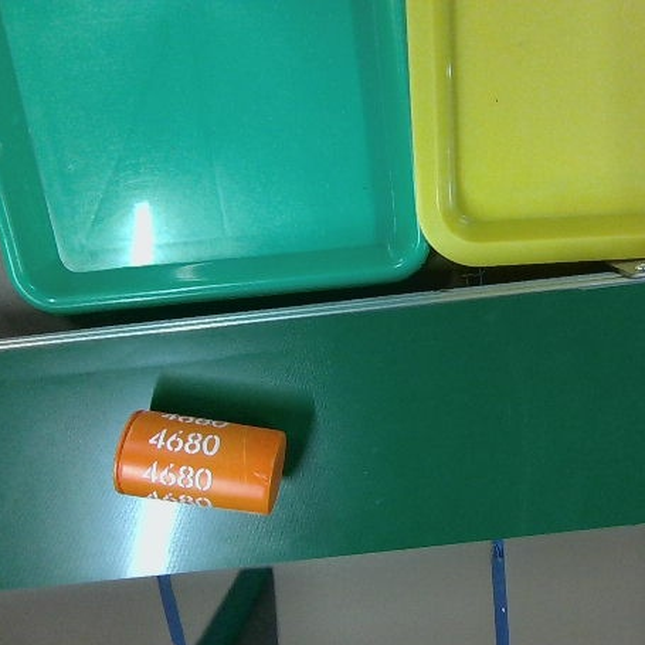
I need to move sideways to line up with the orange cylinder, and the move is 14 centimetres to the left.
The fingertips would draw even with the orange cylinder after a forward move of 19 centimetres.
